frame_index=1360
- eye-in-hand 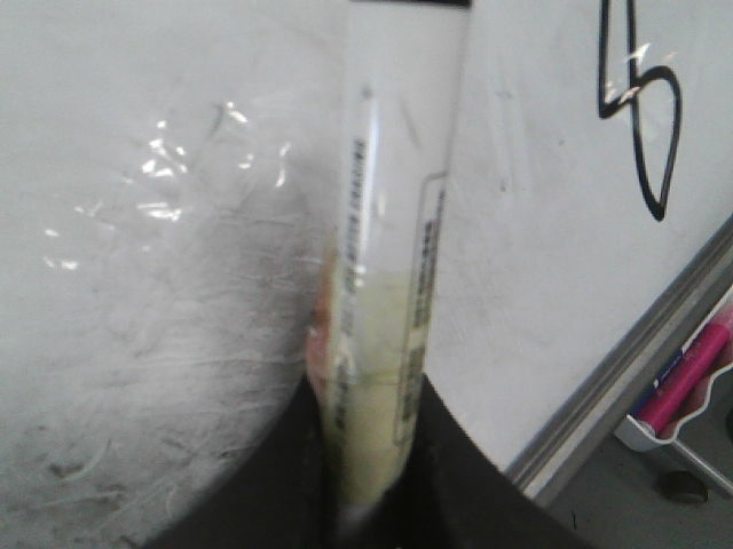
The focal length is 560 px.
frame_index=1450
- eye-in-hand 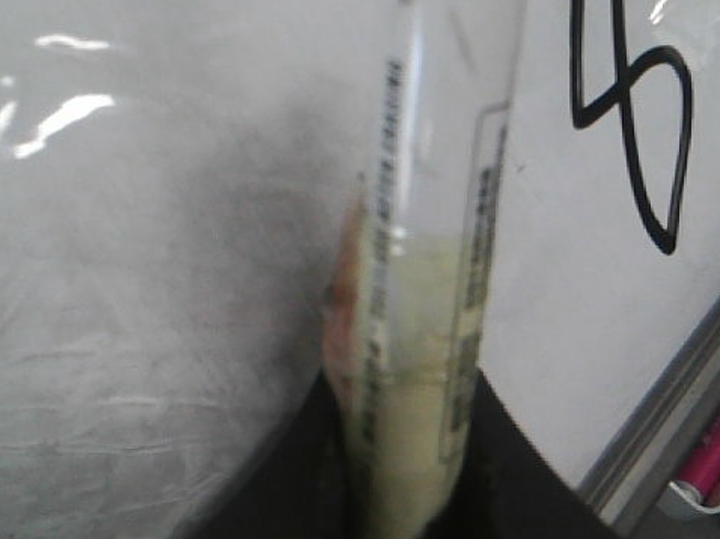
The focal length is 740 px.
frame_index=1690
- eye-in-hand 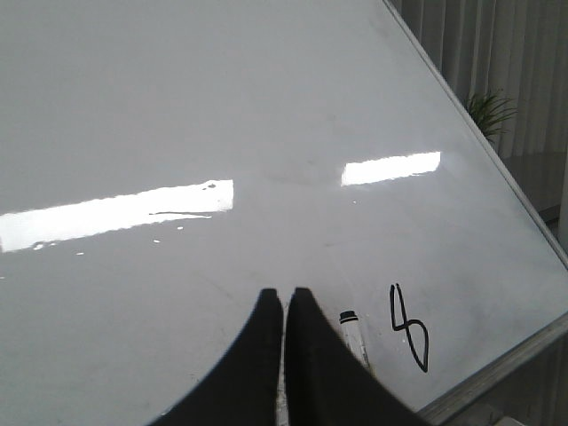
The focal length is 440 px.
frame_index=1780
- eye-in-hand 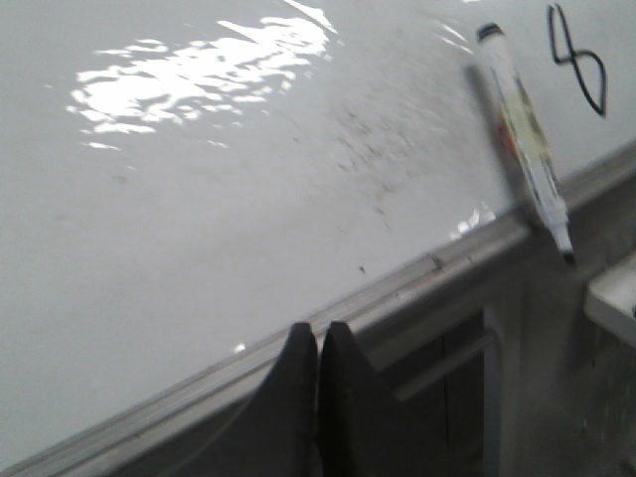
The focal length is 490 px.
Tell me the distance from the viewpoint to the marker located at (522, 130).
~28.2cm

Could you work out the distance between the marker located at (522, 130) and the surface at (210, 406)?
~22.0cm

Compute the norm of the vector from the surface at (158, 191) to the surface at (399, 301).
~12.9cm

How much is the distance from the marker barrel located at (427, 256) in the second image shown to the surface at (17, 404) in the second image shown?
~5.9cm

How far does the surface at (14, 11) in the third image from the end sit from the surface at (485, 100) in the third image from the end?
~5.9cm

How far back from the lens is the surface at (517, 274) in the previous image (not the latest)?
~57.0cm

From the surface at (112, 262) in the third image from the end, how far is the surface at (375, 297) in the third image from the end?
~4.4cm

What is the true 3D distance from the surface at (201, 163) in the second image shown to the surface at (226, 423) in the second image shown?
~3.8cm

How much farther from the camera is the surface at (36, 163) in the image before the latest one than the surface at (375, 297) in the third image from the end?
26.0cm

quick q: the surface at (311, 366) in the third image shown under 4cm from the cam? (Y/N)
N

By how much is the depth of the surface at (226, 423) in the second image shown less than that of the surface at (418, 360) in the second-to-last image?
30.5cm

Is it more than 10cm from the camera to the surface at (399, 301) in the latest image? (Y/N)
Y

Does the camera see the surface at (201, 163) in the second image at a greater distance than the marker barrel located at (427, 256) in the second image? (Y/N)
Y

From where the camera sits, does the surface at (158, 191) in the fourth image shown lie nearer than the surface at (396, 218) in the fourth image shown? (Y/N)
Y

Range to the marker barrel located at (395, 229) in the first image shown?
~6.5cm

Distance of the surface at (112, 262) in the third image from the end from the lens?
~9.9cm

